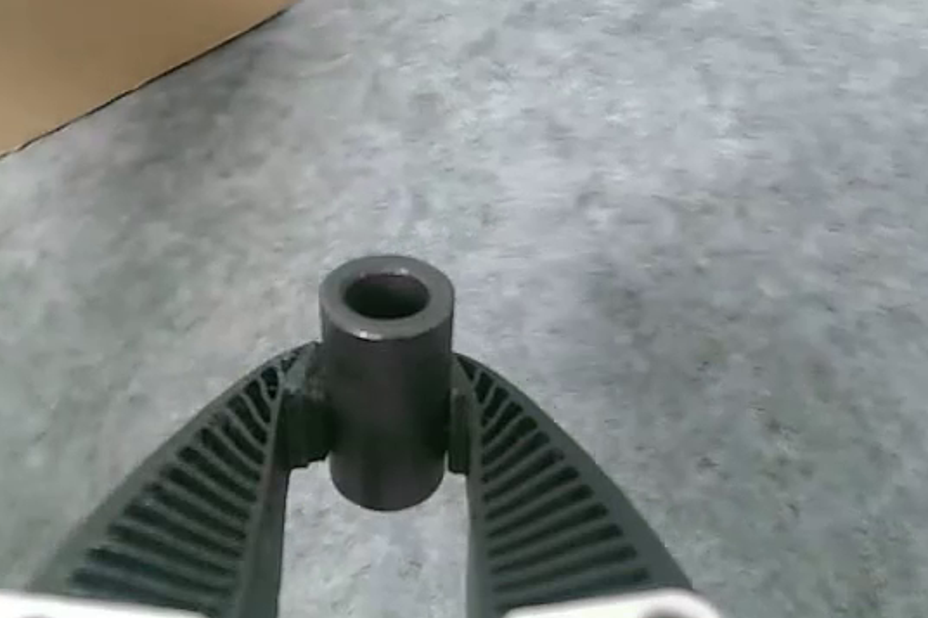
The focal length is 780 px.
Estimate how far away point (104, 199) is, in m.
0.28
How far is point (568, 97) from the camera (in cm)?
26.0
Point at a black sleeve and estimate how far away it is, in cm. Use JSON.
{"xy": [385, 378], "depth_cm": 11.1}
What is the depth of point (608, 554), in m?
0.09
